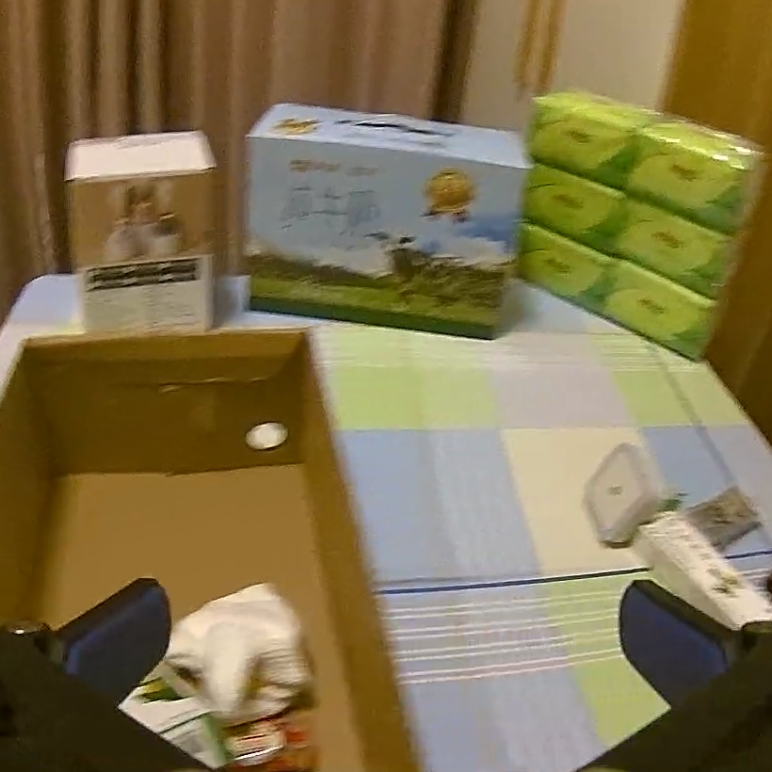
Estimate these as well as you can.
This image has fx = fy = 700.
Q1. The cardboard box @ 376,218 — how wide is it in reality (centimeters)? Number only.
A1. 27.2

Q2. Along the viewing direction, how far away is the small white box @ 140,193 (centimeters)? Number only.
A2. 58.4

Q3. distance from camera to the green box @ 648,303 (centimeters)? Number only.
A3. 77.8

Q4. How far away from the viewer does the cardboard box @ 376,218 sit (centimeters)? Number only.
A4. 67.9

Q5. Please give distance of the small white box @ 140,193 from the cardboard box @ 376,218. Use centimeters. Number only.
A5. 23.1

